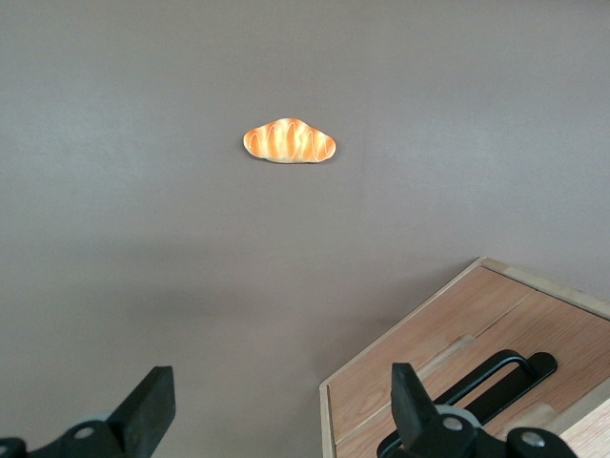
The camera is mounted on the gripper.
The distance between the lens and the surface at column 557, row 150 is 57 centimetres.
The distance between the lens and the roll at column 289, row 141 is 53 centimetres.
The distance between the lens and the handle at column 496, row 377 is 36 centimetres.
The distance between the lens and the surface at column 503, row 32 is 55 centimetres.
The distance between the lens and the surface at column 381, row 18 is 54 centimetres.
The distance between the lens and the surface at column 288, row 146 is 53 centimetres.
